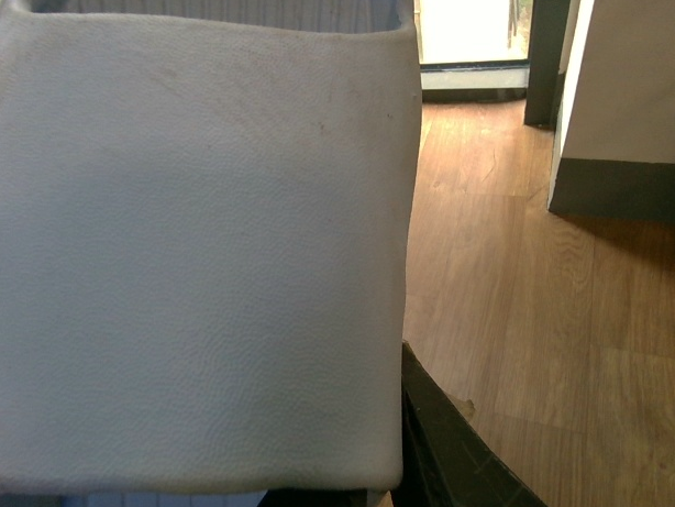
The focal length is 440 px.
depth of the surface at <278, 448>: 60 millimeters
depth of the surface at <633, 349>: 538 millimeters
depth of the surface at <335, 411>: 64 millimeters
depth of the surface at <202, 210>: 62 millimeters
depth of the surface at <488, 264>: 651 millimeters
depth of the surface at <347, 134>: 68 millimeters
